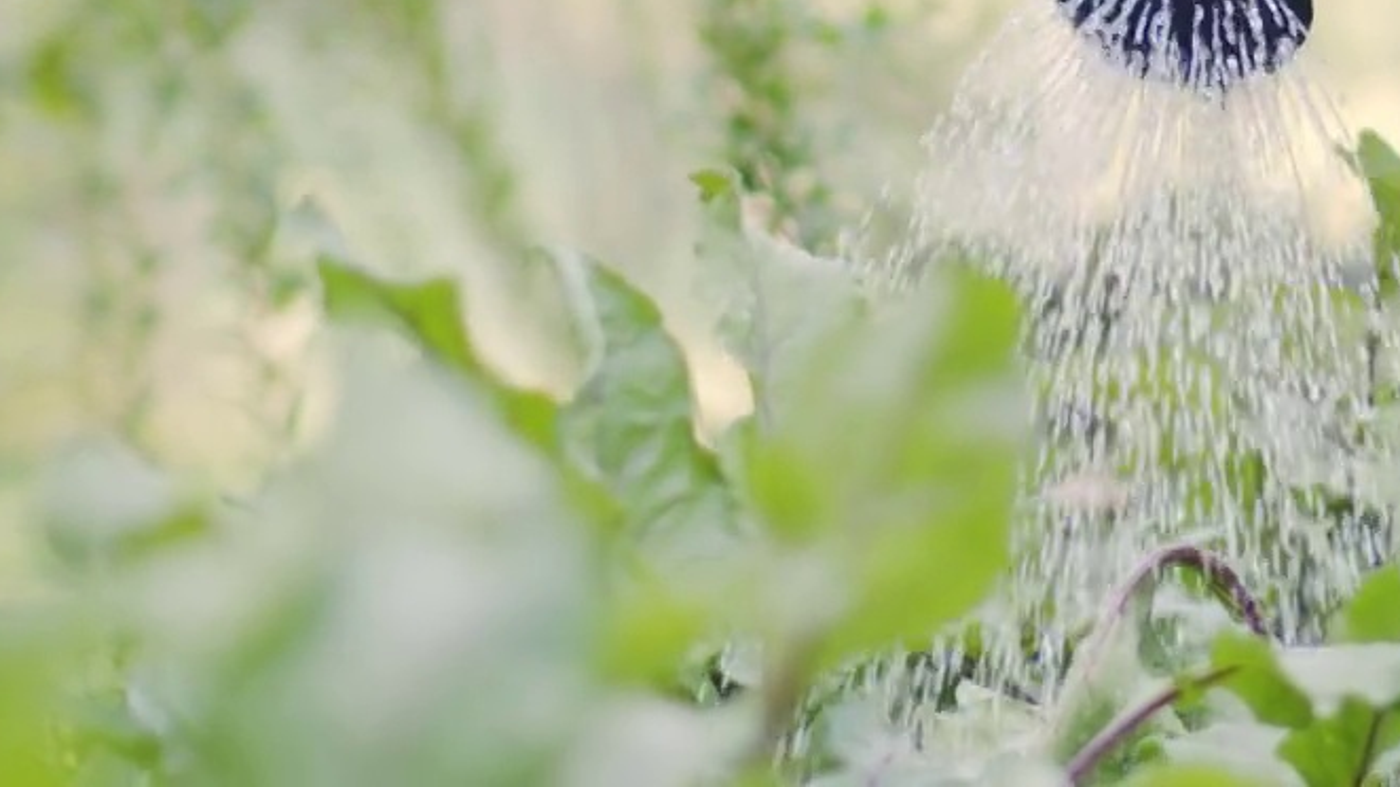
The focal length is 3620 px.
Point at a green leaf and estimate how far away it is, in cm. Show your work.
Position in the image: (891, 468)
Opposite edges: (821, 665), (961, 276)
Size in the image = √((961 - 821)² + (665 - 276)²) = 413 px
Physical size ≈ 12.9 cm
Depth = focal length · physical size / size in the image = 3620 · 12.9 / 413 = 113.1 cm
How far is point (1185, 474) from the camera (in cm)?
171.3
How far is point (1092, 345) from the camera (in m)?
1.686
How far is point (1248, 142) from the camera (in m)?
1.656
